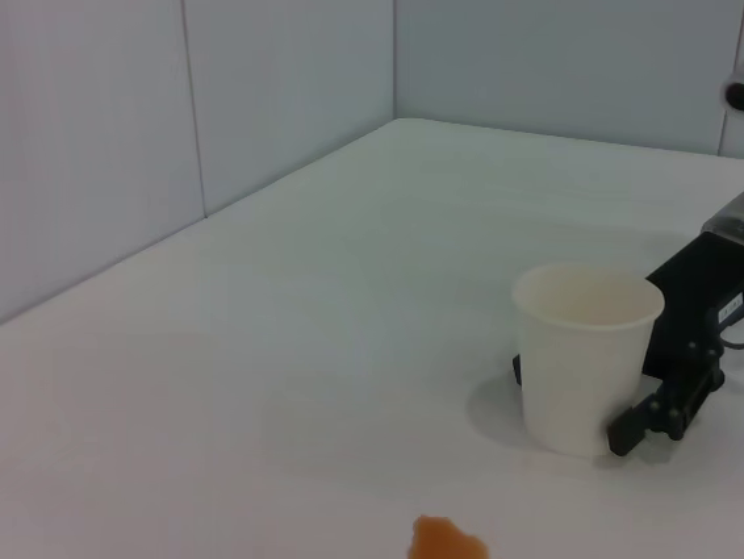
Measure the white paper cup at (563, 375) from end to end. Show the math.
Real size: about 9.7 cm
Endpoints: (541, 442), (599, 267)
Apparent size = sqrt((599 - 541)^2 + (442 - 267)^2) = 184 px
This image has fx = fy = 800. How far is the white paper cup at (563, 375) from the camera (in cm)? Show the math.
Depth = focal length * real size / apparent size = 800 * 9.7 / 184 = 42.2 cm
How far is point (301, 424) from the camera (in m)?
0.434
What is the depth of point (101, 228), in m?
0.591
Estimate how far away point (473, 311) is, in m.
0.556
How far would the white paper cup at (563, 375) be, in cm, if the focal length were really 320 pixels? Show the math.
Depth = focal length * real size / apparent size = 320 * 9.7 / 184 = 16.9 cm
